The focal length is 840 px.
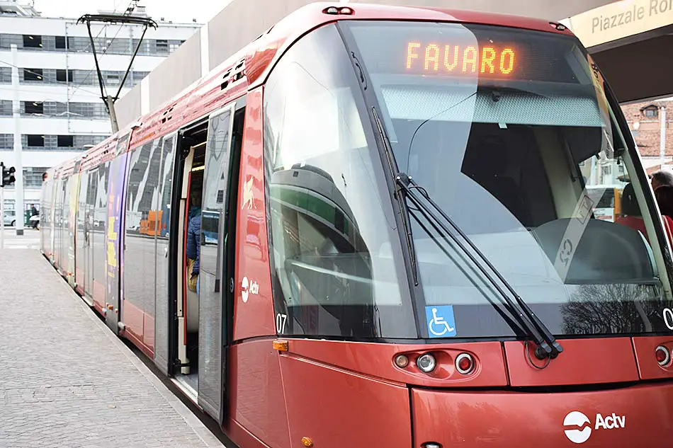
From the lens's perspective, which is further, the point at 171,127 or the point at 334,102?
the point at 171,127

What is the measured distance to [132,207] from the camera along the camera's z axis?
10.2m

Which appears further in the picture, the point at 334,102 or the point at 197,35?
the point at 197,35

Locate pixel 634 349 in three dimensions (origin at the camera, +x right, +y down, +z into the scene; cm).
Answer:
(143, 61, 404)

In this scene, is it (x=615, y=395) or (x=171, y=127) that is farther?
(x=171, y=127)

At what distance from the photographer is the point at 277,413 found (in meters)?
4.77

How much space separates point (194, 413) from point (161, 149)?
8.63 feet

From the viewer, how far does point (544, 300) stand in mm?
4004

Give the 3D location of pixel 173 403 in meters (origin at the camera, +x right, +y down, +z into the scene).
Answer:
(-1.44, 1.59, 7.47)

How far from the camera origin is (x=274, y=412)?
4812 millimetres

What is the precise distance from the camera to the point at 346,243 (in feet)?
14.0

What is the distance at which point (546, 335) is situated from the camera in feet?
12.6

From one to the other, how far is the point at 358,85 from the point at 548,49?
122 cm

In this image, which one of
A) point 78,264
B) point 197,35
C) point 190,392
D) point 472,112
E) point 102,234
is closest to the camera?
point 472,112

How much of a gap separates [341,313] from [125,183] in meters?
7.39

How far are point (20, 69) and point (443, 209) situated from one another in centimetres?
7177

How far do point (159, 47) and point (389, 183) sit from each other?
71861 millimetres

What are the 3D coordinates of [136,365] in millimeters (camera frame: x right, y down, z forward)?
(-2224, 1574, 9344)

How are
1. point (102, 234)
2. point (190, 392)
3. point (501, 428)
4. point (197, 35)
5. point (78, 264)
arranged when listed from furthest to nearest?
point (197, 35) → point (78, 264) → point (102, 234) → point (190, 392) → point (501, 428)

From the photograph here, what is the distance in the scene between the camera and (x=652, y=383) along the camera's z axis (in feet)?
13.3

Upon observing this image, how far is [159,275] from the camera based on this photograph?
323 inches

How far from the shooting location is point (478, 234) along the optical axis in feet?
13.5

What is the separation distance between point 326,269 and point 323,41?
127cm
